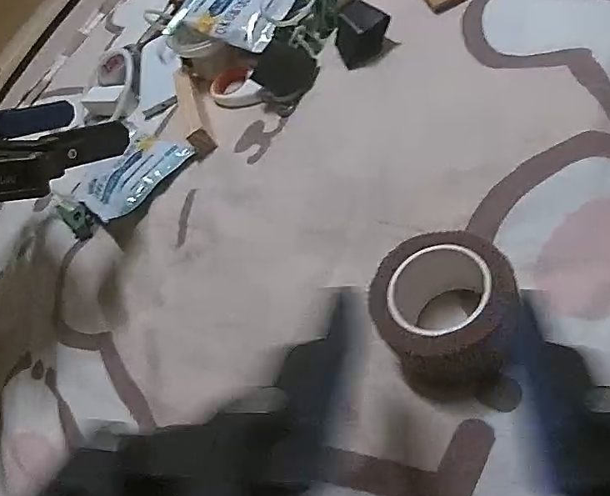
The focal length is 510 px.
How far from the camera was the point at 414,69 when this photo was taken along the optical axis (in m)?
0.233

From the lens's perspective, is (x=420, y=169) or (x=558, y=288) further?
(x=420, y=169)

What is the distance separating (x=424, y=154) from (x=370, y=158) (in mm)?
25

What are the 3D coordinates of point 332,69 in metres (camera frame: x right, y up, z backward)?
(0.013, 0.096, -0.269)

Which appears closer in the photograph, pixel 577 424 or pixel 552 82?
pixel 577 424

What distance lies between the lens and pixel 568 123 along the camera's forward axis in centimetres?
16.8

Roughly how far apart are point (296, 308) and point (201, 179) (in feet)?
0.376

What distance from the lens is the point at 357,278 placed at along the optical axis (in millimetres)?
185

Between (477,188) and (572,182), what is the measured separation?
0.115ft

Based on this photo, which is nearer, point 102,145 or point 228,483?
point 228,483

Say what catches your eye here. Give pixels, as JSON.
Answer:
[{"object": "brown tape roll", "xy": [444, 317]}]

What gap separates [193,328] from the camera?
21.5 cm

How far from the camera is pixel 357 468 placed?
0.474ft

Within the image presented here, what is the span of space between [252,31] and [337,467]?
0.252 m

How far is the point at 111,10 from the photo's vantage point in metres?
0.562

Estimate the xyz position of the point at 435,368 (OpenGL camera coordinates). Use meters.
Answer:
(0.034, -0.033, -0.135)

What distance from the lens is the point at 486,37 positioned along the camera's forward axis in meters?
0.220

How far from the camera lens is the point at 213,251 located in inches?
9.28
